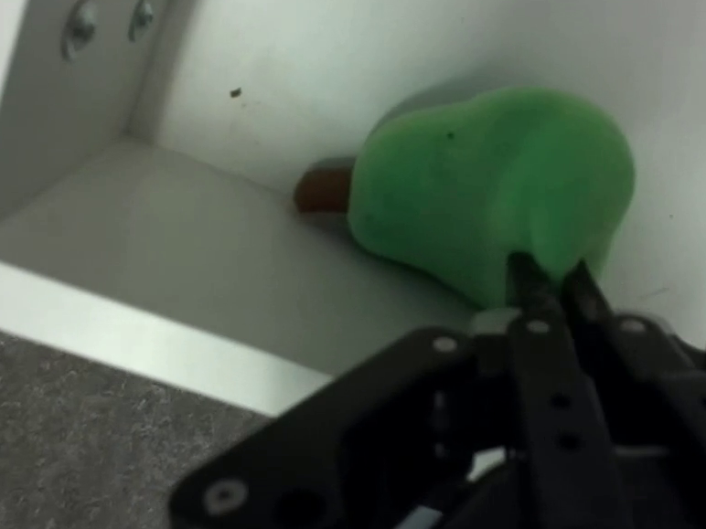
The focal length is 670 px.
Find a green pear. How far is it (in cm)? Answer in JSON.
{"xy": [468, 184], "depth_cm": 17.1}
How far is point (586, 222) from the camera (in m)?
0.159
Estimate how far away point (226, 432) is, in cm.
107.9
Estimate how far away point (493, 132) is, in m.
0.169
